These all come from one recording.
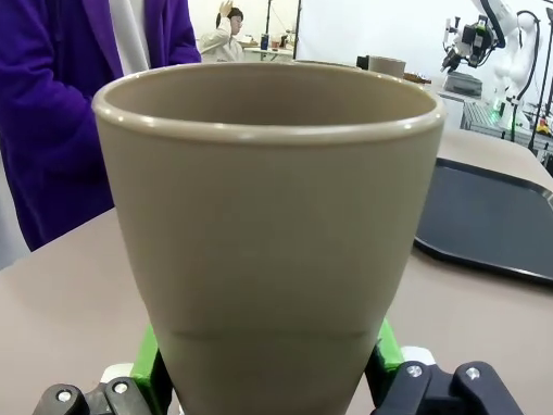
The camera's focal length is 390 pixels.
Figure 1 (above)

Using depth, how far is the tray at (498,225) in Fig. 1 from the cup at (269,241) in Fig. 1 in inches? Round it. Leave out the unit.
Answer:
19
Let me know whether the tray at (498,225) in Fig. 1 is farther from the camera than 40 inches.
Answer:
no
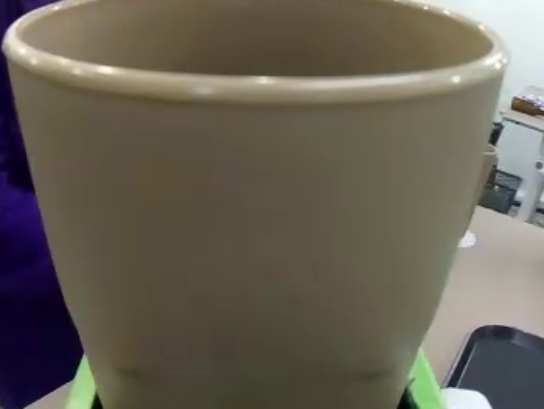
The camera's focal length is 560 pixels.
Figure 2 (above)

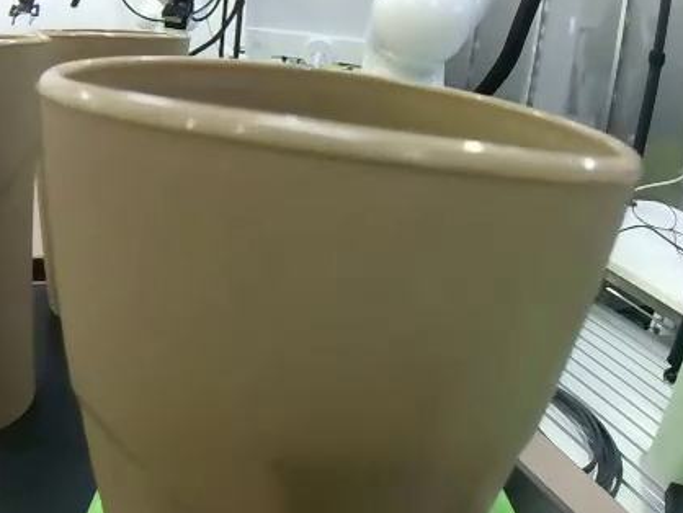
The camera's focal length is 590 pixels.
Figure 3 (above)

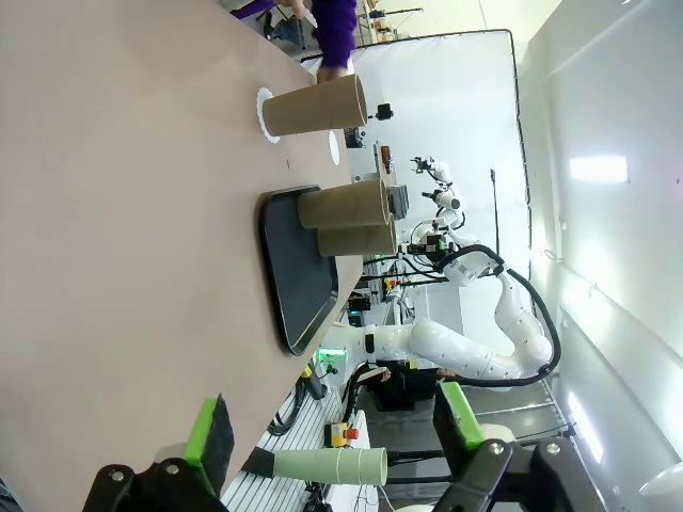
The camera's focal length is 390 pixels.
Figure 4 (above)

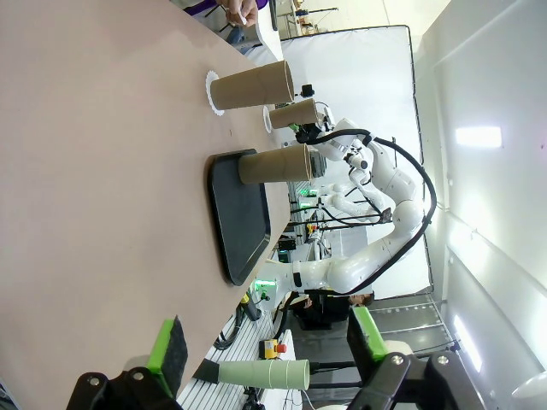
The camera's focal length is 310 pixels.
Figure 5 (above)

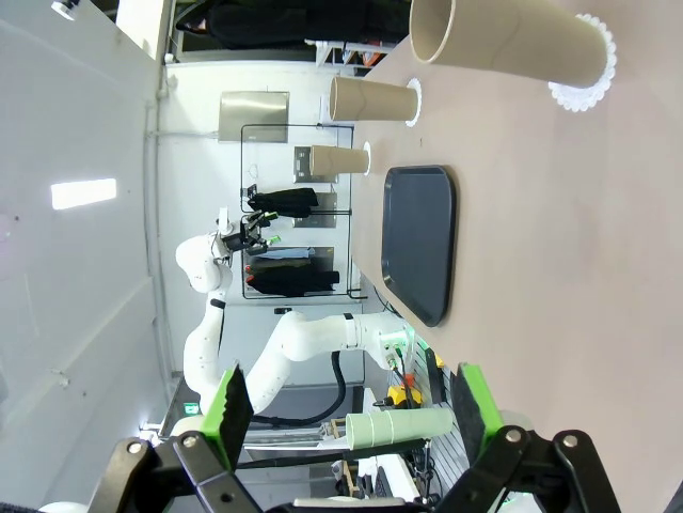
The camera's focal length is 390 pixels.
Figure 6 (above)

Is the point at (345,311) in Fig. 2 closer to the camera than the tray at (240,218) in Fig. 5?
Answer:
yes
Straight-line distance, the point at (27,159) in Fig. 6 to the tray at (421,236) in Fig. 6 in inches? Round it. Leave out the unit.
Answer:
85
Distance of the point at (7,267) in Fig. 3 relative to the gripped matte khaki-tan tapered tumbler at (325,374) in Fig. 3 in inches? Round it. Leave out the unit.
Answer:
7
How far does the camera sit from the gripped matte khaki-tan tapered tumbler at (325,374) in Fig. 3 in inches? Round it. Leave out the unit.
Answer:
2
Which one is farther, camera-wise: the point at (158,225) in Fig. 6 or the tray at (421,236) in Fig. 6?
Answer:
point at (158,225) in Fig. 6
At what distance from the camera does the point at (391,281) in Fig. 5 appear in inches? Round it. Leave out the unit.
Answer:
152
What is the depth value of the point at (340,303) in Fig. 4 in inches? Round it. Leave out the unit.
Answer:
37
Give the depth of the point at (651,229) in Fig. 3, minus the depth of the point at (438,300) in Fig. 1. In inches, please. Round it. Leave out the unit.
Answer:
29
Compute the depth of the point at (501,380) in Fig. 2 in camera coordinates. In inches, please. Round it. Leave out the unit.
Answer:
23
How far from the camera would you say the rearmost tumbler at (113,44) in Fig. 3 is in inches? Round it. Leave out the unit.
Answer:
10
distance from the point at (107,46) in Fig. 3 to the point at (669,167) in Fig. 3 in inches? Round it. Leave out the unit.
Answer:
119
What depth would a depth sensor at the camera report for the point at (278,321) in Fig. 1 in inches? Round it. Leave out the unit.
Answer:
3
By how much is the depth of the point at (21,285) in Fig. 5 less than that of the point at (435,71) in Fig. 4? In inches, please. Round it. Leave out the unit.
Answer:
120
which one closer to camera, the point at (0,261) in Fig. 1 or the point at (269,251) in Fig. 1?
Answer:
point at (269,251) in Fig. 1
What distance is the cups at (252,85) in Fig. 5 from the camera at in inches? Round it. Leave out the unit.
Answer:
22
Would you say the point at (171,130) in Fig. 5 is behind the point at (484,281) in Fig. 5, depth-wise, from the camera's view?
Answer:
no
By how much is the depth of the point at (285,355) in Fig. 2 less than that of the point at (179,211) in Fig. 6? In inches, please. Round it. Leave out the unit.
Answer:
158
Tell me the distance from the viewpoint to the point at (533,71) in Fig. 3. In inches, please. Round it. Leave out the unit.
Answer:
131
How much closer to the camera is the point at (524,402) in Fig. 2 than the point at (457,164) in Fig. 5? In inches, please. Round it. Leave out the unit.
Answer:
105
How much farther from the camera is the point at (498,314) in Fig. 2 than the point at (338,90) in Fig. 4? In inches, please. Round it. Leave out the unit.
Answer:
7
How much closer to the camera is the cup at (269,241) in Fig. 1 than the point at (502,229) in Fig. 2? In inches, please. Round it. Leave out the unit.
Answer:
36
